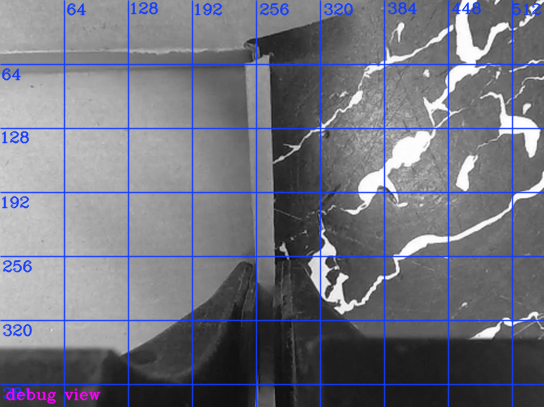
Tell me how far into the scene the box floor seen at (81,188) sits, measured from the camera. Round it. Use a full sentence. The box floor seen at (81,188) lies at roughly 15 centimetres from the camera.
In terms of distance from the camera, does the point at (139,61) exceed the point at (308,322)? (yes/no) Yes.
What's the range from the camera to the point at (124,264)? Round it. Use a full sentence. Measured from the camera, the point at (124,264) is 15 centimetres away.
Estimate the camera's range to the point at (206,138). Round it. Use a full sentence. The picture puts the point at (206,138) at a depth of 14 centimetres.
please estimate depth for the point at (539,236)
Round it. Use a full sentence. The estimated depth of the point at (539,236) from the camera is 15 centimetres.
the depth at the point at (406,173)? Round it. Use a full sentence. Looking through the camera, the point at (406,173) is about 14 centimetres away.
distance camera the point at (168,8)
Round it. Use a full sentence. The distance from the camera to the point at (168,8) is 13 centimetres.
